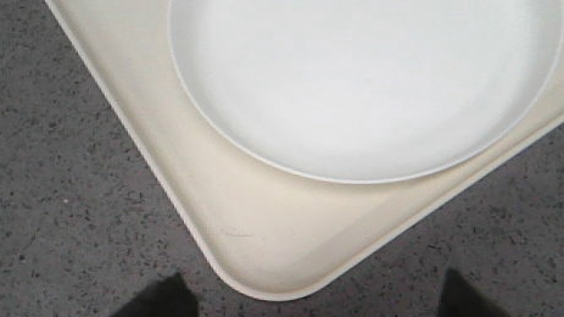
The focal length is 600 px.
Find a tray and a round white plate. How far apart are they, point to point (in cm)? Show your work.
Tray: pixel (279, 233), depth ≈ 26.2 cm
Round white plate: pixel (352, 51), depth ≈ 29.2 cm
Offset across the image ≈ 9.3 cm
Depth offset = 29.2 − 26.2 = 3.0 cm
Total distance = √(offset across the image² + depth offset²) = √(9.3² + 3.0²) = 9.8 cm
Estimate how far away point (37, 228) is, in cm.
27.1
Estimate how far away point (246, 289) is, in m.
0.25
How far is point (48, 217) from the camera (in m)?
0.27
